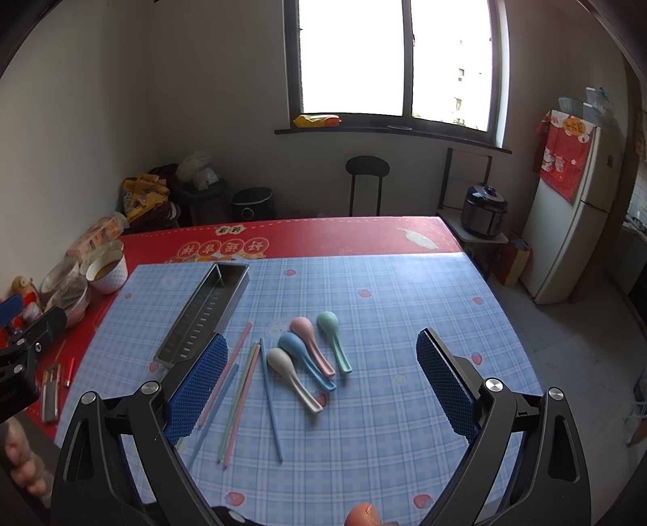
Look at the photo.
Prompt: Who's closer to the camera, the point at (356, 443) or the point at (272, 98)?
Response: The point at (356, 443)

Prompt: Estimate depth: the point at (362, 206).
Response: About 148.5 centimeters

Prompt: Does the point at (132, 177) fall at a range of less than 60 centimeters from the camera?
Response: No

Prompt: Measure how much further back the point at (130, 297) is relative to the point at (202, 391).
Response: About 44.4 centimeters

